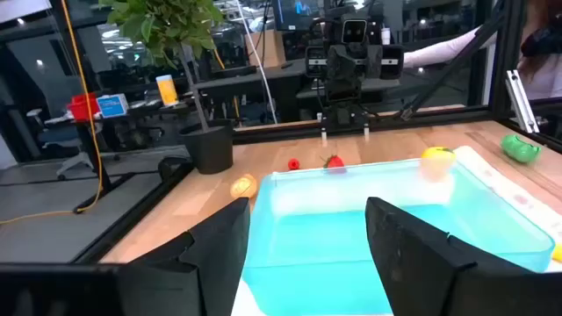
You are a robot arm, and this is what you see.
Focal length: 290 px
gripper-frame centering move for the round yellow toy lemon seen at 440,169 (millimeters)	right by 197 / down by 84
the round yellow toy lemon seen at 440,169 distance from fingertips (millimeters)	332
